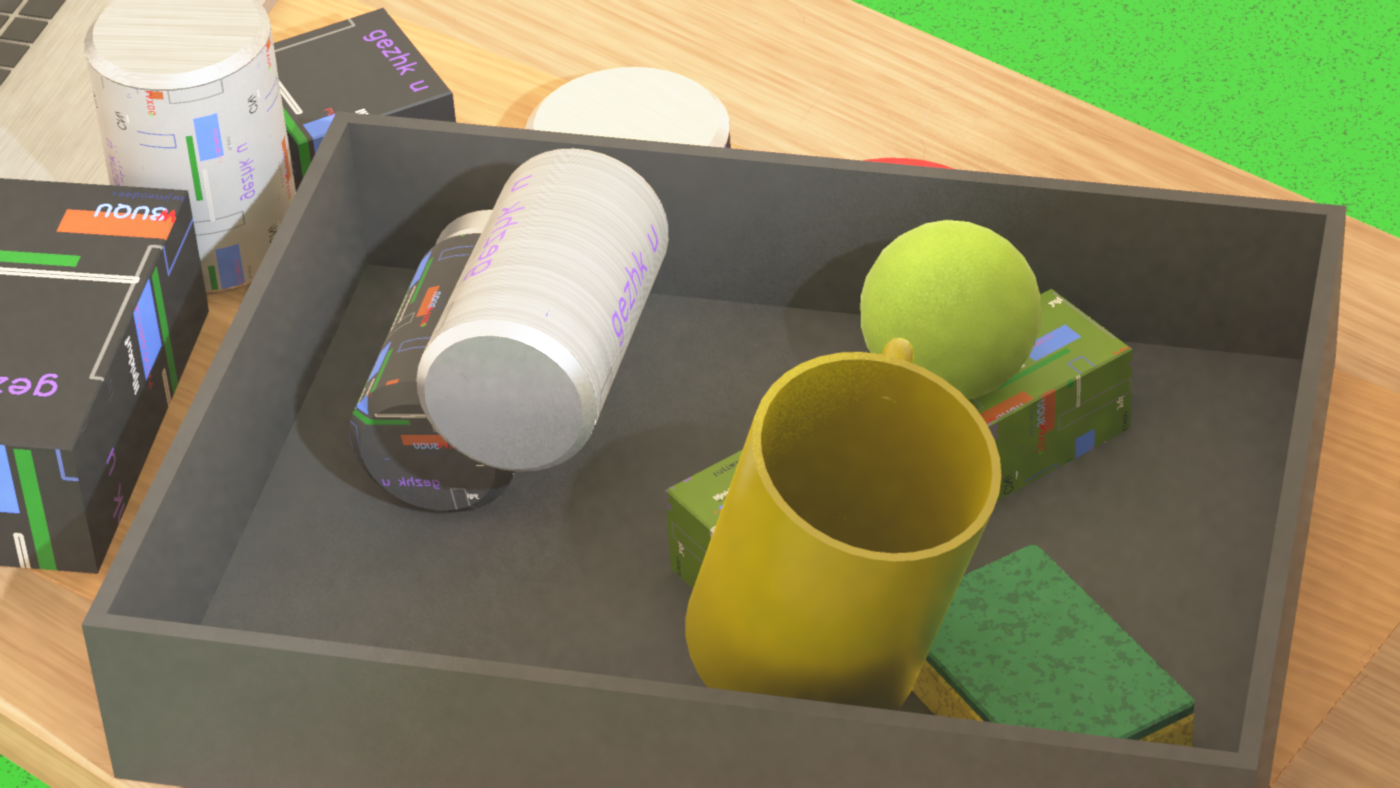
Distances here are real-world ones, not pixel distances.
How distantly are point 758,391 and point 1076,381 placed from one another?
13.5cm

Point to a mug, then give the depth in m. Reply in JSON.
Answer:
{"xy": [862, 489], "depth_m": 1.324}

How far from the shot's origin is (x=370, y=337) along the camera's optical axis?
153.2cm

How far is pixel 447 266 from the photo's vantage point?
1464 mm

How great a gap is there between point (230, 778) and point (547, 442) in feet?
0.533

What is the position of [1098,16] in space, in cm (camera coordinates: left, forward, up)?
(-31.6, 303.4, 29.9)

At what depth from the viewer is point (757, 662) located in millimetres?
1282

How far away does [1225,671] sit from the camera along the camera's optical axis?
4.473 feet

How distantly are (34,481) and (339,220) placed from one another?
0.183 m

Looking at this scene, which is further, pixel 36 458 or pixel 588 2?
pixel 588 2

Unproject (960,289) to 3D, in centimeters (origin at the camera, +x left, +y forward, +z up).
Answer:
(-9.4, 137.7, 3.8)

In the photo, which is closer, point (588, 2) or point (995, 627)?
point (995, 627)

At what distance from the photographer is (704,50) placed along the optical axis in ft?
5.507

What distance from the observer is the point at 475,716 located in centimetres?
129.3

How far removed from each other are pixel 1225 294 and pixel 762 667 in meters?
0.299

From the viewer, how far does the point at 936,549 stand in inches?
48.32

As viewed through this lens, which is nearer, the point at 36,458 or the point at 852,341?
the point at 36,458

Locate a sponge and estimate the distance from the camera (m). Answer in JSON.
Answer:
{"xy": [1047, 659], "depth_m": 1.331}

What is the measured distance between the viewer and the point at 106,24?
1.522 m
